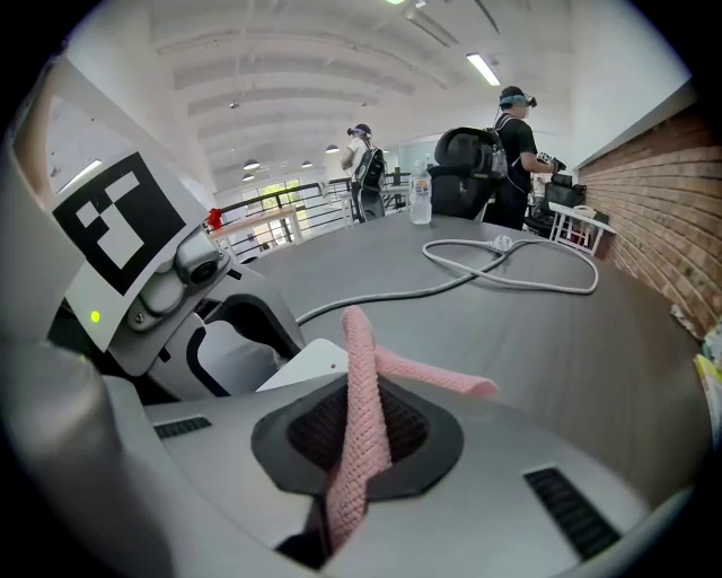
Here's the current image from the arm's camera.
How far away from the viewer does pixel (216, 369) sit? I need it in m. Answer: 0.157 m.
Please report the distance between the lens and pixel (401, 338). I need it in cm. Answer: 17.4 cm.
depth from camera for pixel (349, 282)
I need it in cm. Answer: 27.8 cm.
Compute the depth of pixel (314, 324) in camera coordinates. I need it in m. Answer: 0.208 m.
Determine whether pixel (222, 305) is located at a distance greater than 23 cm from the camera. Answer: No.
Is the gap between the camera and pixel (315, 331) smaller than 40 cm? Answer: Yes.
